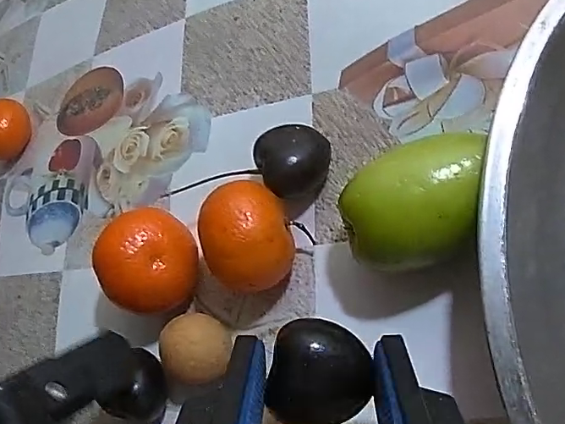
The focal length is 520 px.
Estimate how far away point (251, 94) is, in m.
0.215
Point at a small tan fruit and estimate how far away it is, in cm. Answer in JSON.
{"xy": [195, 344], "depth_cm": 16.9}
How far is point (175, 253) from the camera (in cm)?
17.9
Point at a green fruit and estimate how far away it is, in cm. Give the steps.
Location: (407, 211)
Edge pixels: (346, 227), (480, 184)
Size in the image = sqrt((480 - 346)**2 + (227 - 184)**2) = 141 px
Physical size ~ 4.0 cm
Distance = focal length * physical size / size in the image = 520 * 4.0 / 141 = 14.8 cm
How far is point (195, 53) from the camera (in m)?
0.233
